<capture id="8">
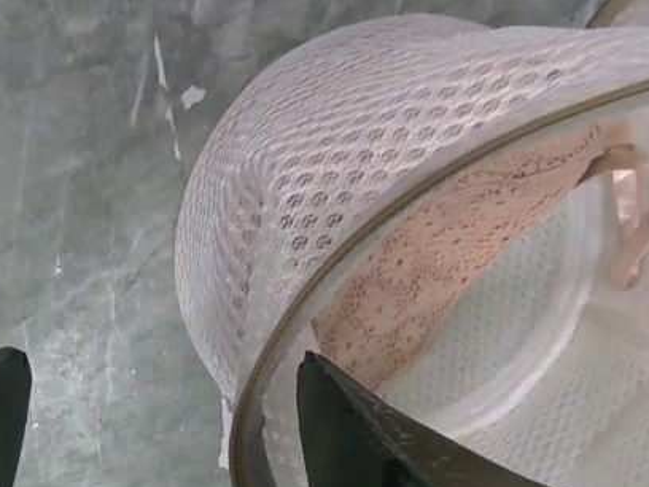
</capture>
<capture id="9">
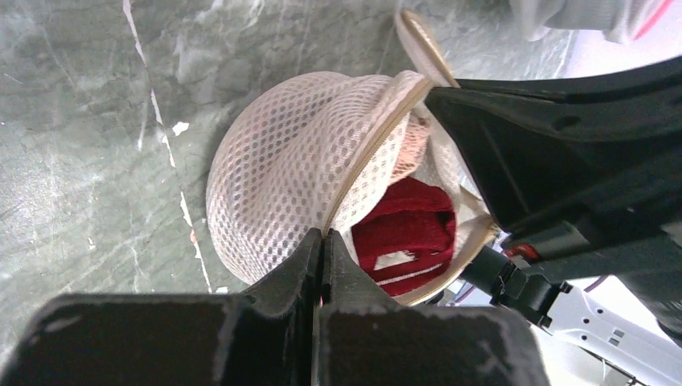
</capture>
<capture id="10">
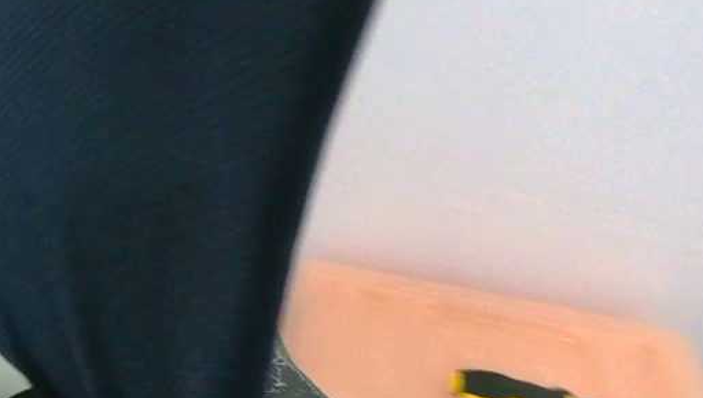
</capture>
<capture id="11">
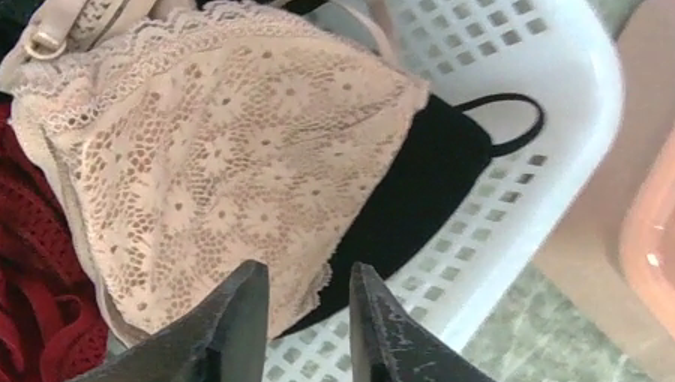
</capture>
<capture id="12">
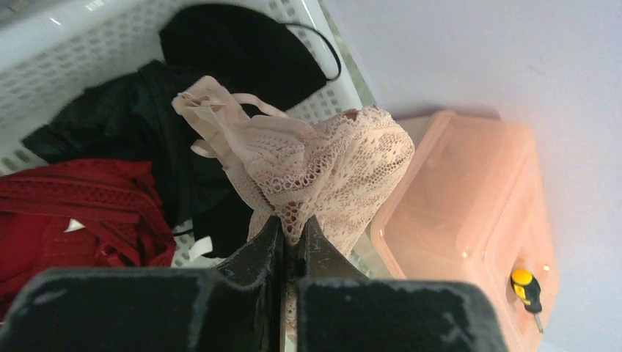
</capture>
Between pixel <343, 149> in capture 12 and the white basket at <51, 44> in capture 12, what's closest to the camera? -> Pixel <343, 149> in capture 12
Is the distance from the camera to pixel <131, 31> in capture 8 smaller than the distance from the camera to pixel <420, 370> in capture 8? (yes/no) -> Yes
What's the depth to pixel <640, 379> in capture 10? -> 574 mm
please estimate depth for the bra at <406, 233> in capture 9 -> 172 mm
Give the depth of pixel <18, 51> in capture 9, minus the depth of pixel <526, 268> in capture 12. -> -270 mm
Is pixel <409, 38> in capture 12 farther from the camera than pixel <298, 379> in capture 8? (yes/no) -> Yes
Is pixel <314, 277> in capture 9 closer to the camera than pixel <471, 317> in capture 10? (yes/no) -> Yes
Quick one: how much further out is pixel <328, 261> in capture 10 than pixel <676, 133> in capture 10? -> 99 mm
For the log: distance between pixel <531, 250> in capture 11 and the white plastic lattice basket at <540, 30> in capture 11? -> 93 mm
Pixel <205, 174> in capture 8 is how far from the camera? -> 225 mm
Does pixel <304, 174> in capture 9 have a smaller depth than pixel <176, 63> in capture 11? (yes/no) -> Yes
